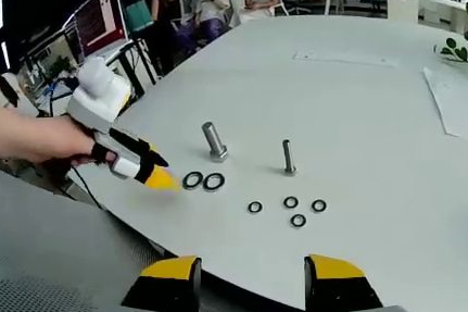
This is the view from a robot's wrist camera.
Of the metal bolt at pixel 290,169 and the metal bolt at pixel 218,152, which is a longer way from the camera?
the metal bolt at pixel 218,152
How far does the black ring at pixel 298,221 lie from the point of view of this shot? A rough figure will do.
271 mm
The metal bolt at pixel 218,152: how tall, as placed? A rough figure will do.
66 mm
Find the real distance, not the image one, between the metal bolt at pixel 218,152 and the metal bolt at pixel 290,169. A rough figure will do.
122 mm
